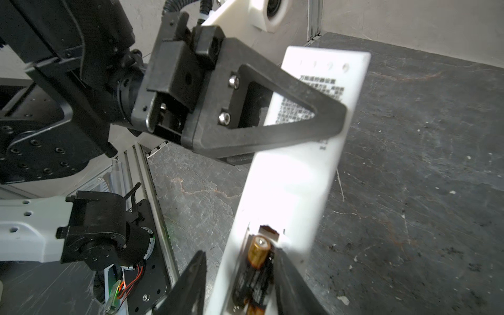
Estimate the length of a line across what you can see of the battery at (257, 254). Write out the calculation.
Real size ~ 1.7 cm
Edges: (253, 267), (263, 237)
Apparent size = sqrt((263 - 253)**2 + (267 - 237)**2) = 32 px
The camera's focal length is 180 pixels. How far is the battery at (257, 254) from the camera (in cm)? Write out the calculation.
Depth = focal length * real size / apparent size = 180 * 1.7 / 32 = 9.6 cm
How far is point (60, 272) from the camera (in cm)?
36.6
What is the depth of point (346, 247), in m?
0.256
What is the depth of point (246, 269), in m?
0.104
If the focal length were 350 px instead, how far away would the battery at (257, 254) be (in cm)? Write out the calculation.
Depth = focal length * real size / apparent size = 350 * 1.7 / 32 = 18.6 cm
